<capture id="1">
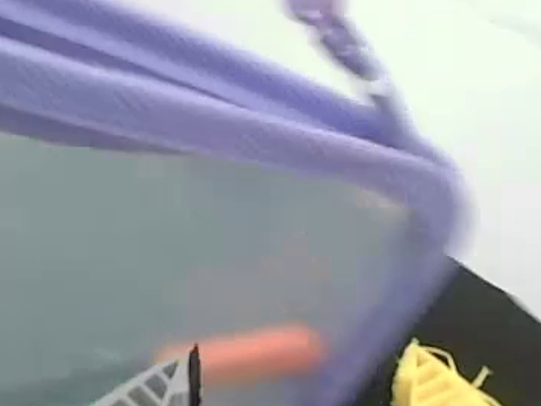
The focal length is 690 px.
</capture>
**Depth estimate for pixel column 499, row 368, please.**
Roughly 59.9 centimetres from the viewpoint.

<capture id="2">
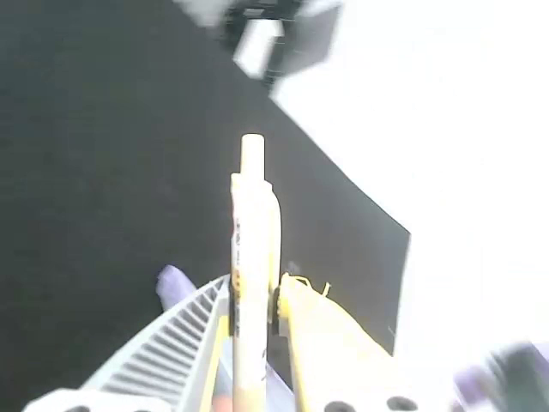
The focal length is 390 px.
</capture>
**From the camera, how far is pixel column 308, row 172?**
About 52.5 centimetres from the camera.

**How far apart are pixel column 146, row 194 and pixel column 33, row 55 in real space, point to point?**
I'd say 13.5 centimetres.

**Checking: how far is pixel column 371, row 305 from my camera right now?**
Approximately 61.3 centimetres.

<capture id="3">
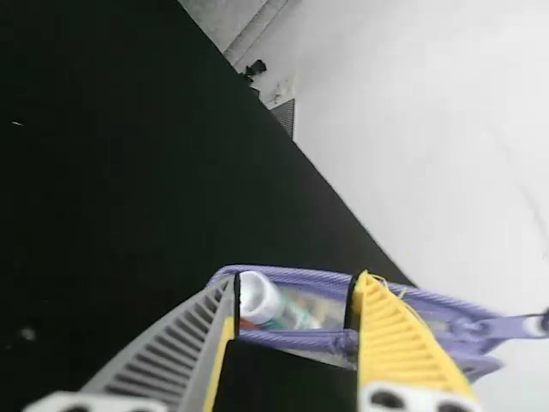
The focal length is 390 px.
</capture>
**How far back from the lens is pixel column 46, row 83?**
22.8 centimetres.

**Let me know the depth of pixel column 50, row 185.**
The depth is 20.9 centimetres.

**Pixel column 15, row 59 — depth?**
About 21.8 centimetres.

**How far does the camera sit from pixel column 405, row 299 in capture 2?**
Looks like 71.7 centimetres.

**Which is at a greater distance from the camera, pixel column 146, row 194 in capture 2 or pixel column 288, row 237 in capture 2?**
Pixel column 288, row 237 in capture 2, by depth.

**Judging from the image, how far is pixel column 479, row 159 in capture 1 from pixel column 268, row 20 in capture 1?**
Somewhere around 32.6 centimetres.

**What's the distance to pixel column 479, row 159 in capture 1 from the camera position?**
Depth: 71.2 centimetres.

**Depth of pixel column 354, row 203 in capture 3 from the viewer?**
Maybe 100.9 centimetres.

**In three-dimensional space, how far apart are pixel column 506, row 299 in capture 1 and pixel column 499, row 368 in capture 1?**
Close to 11.0 centimetres.

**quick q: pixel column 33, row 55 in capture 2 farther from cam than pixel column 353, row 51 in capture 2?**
no

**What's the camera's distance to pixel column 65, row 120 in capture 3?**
22.9 centimetres.

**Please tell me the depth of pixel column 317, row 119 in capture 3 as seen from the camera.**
Maybe 129.9 centimetres.

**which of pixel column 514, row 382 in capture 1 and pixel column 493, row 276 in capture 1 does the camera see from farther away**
The farther one is pixel column 493, row 276 in capture 1.

